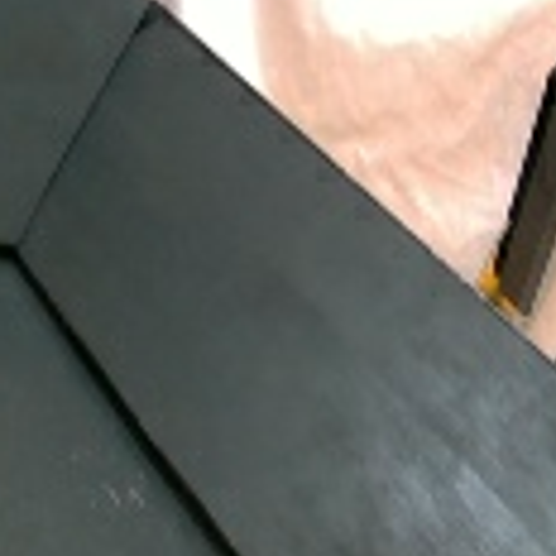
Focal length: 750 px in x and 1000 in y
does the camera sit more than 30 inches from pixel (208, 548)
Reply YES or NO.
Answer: NO
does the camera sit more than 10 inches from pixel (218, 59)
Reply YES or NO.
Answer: YES
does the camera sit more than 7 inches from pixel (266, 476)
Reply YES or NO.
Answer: YES
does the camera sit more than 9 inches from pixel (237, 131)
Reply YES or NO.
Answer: YES
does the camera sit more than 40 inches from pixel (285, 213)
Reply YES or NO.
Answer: NO
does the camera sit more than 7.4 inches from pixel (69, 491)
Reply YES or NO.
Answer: YES
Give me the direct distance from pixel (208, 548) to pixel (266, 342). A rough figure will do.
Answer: Estimated: 4 inches.
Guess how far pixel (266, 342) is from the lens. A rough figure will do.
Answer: 18 inches from the camera.
